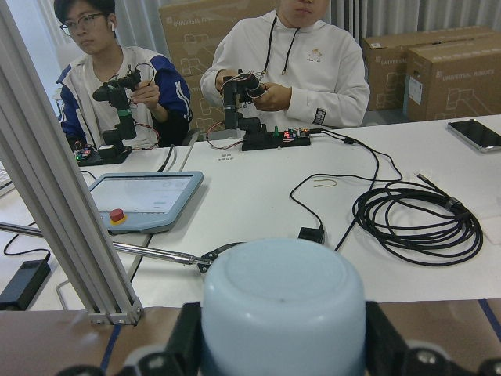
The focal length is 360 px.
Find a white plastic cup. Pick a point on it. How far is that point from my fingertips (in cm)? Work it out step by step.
Where the fingertips would meet: pixel (279, 322), depth ≈ 16.0 cm
White plastic cup: pixel (284, 309), depth ≈ 11.2 cm
Forward = object depth - fingertip depth = 11.2 - 16.0 = -4.8 cm
Right of the fingertips ≈ -0.2 cm
Down from the fingertips ≈ -2.2 cm
Total distance = sqrt(forward^2 + right^2 + down^2) = sqrt((-4.8)^2 + (-0.2)^2 + (-2.2)^2) = 5.3 cm
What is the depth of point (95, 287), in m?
0.458
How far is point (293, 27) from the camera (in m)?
1.274
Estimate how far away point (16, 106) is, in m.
0.332
